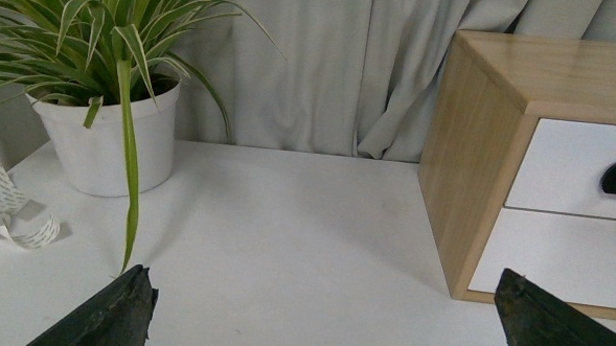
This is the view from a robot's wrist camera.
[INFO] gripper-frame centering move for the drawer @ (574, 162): 21.4 cm to the right, then 6.4 cm down
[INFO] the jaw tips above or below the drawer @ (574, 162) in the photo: below
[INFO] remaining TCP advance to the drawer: 20.9 cm
